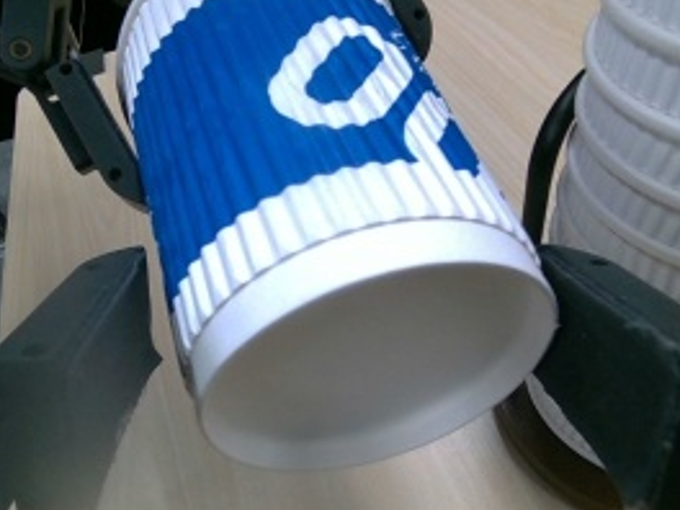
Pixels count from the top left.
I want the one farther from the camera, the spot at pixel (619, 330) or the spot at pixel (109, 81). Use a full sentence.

As for the spot at pixel (619, 330) and the spot at pixel (109, 81), the farther away is the spot at pixel (109, 81).

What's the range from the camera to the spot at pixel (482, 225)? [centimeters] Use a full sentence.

The distance from the camera to the spot at pixel (482, 225) is 7.8 cm.

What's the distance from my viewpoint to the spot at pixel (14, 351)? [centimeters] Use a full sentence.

The distance between the lens and the spot at pixel (14, 351) is 6.1 cm.

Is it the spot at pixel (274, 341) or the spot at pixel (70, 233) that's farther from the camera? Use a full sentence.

Between the spot at pixel (274, 341) and the spot at pixel (70, 233), the more distant from the lens is the spot at pixel (70, 233).

